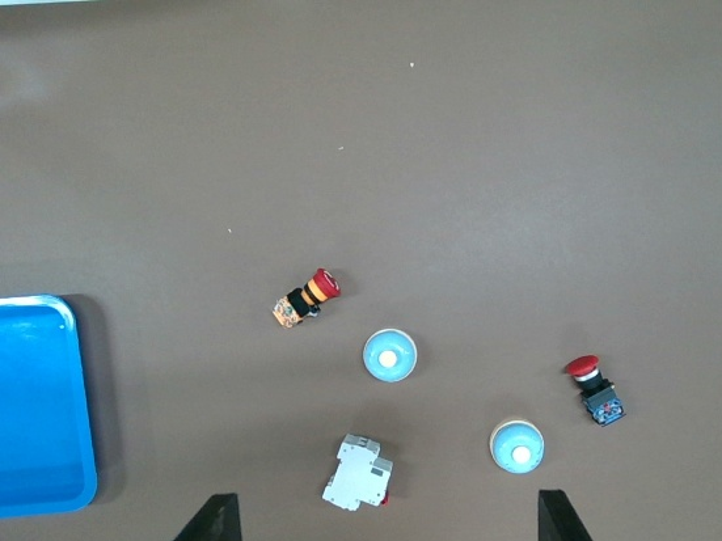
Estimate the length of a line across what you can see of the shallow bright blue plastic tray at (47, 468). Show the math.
Real size ≈ 26.1 cm
Edge pixels: (48, 296), (48, 512)
Size in pixels = 512 - 296 = 216 px
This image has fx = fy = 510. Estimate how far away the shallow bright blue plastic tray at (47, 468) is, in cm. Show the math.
Distance = focal length * real size / size in pixels = 510 * 26.1 / 216 = 61.6 cm
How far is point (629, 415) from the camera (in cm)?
61.4
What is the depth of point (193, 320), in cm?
62.0
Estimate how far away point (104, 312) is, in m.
0.621
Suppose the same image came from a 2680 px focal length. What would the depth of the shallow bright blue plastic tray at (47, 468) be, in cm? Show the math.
Distance = focal length * real size / size in pixels = 2680 * 26.1 / 216 = 323.8 cm
